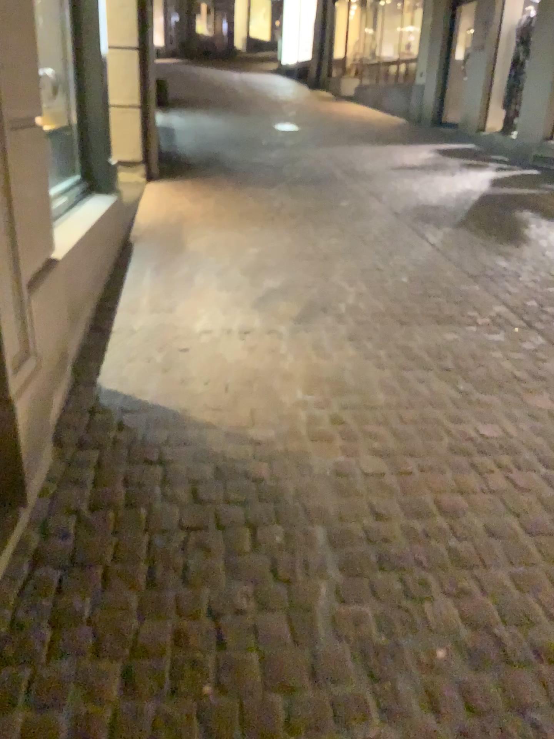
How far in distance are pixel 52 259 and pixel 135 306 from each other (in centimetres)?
116

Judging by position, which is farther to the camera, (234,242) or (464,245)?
(464,245)

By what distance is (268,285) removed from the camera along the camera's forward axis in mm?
3699

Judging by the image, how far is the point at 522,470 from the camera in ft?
7.30

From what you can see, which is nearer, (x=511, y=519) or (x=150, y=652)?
(x=150, y=652)

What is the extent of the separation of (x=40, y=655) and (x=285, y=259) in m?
3.07

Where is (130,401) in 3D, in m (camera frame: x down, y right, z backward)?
(0.16, -0.58, -2.46)

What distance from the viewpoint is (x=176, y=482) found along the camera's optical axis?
205 centimetres

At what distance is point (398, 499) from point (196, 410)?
2.83ft

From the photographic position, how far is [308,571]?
1.74 meters

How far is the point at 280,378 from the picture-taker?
2.71 meters

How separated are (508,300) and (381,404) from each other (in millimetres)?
1664

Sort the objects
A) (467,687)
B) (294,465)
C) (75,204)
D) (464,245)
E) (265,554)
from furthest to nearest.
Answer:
(464,245) → (75,204) → (294,465) → (265,554) → (467,687)

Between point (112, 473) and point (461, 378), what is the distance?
63.0 inches

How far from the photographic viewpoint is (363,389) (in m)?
2.66

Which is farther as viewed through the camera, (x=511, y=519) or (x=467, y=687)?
(x=511, y=519)

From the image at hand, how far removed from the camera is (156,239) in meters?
4.34

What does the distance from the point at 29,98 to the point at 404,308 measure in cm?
230

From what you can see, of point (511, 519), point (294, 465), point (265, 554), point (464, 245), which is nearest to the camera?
point (265, 554)

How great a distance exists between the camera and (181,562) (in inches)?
68.2

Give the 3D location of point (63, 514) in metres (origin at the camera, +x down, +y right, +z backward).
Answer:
(0.46, -0.64, -1.88)

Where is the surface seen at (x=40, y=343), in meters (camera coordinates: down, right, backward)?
(-0.06, -0.75, -1.98)

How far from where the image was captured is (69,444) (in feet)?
7.17
